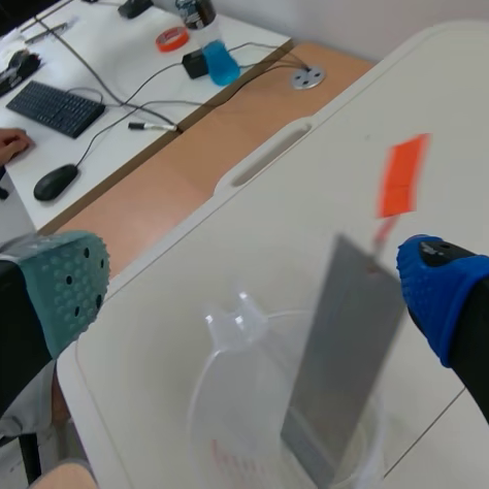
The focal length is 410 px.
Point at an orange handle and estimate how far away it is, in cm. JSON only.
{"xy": [402, 176], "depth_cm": 35.0}
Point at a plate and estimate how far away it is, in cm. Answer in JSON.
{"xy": [347, 345], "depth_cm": 18.2}
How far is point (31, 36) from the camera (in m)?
1.47
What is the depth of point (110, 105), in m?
1.01
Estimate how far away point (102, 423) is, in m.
0.29
